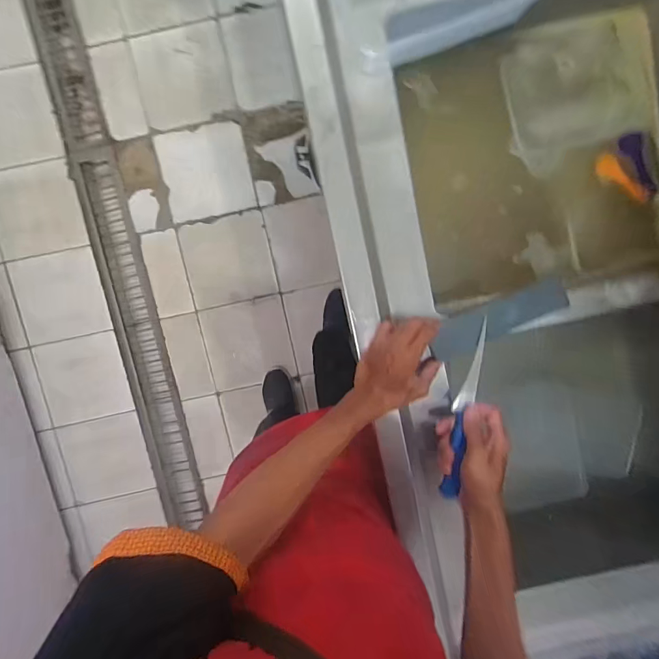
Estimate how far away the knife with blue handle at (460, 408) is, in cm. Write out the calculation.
Edge pixels: (484, 317), (453, 499)
Real size ≈ 24.9 cm
Size in pixels = √((484 − 453)² + (499 − 317)²) = 185 px
Focal length ≈ 400 px
Distance = focal length × real size ÷ size in pixels = 400 × 24.9 ÷ 185 = 53.8 cm
